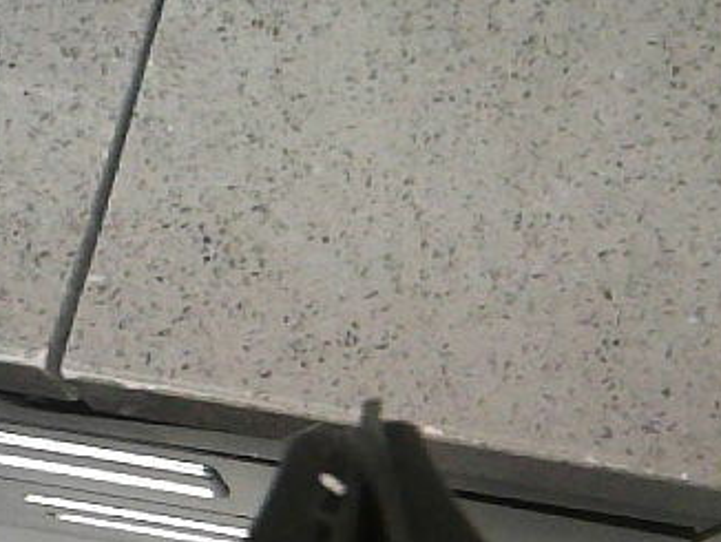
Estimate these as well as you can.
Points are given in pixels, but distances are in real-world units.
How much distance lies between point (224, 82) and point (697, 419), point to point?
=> 15.6 cm.
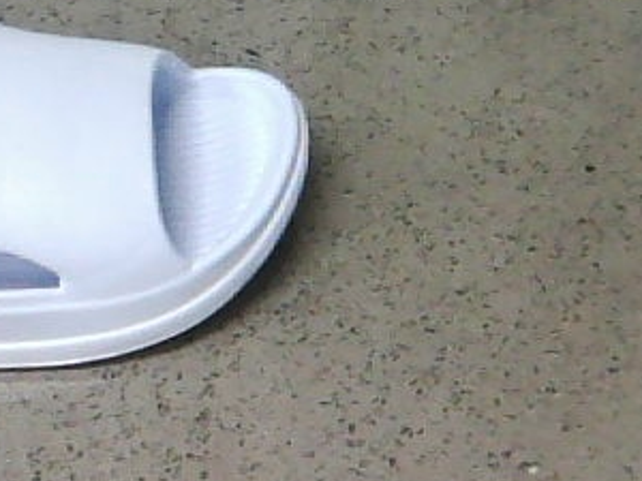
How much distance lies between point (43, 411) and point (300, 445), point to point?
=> 7.2 cm.
